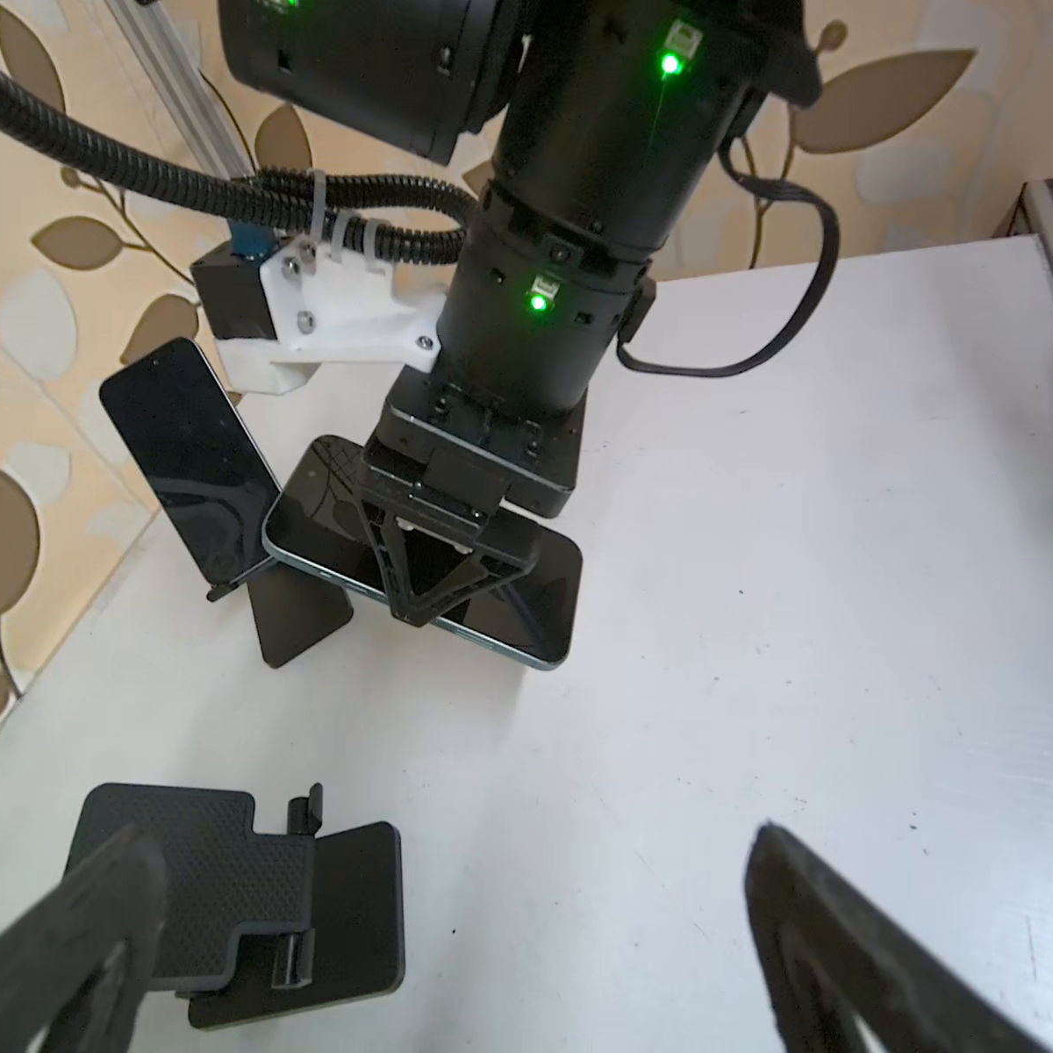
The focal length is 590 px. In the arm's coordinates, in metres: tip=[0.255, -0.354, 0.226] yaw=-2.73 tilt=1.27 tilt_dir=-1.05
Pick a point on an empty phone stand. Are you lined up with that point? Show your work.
Empty phone stand: pixel (254, 893)
Going straight down, the gripper lands at: (634, 1036)
Error right in the image ≈ -0.137 m
Error up in the image ≈ 0.043 m
Image right, in the arm's axes = (cos(yaw), sin(yaw)) = (cos(-2.73), sin(-2.73)) = (-0.916, -0.400)
Image up, in the arm's axes = (-sin(yaw), cos(yaw)) = (0.400, -0.916)
Move = error right × image right + error up × image up = -0.137 × (-0.916, -0.400) + 0.043 × (0.400, -0.916) = (0.143, 0.015) m
Target = tip + move = (0.255, -0.354) + (0.143, 0.015) = (0.398, -0.339) m
Distance to move = √(0.143² + 0.015²) = 0.144 m
Lined up (within 0.02 m)? 0.144 ≥ 0.02, so no
